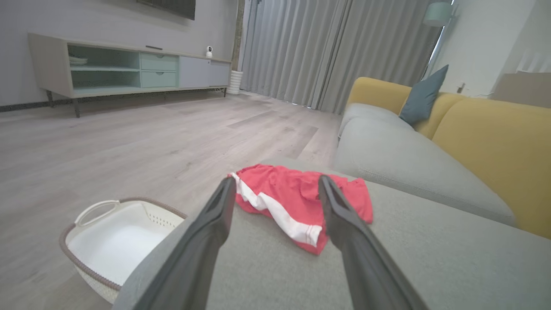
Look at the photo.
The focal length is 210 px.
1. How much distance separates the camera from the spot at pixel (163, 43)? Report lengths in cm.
228.1 cm
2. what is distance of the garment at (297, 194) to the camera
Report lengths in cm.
35.2 cm
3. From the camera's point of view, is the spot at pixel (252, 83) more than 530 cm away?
Nope
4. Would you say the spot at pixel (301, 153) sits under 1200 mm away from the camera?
Nope
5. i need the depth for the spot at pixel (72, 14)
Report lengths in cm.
146.0 cm
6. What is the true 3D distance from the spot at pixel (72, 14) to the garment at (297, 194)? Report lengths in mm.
2242 mm
